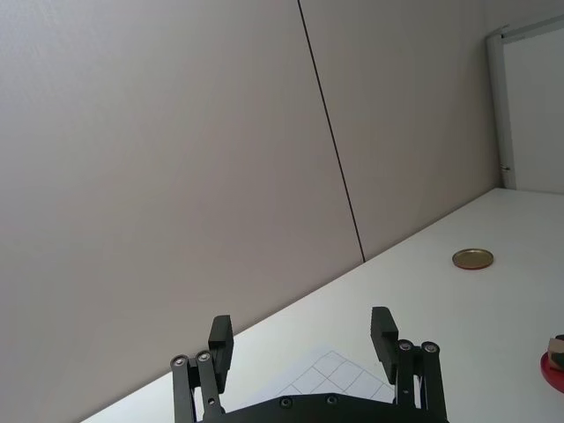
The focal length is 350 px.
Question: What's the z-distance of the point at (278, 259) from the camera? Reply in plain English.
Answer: Seen from the camera, the point at (278, 259) lies at a depth of 598 millimeters.

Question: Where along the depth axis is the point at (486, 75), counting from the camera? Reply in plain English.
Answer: The distance from the camera to the point at (486, 75) is 801 millimeters.

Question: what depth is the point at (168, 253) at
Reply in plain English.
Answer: The distance between the lens and the point at (168, 253) is 509 millimeters.

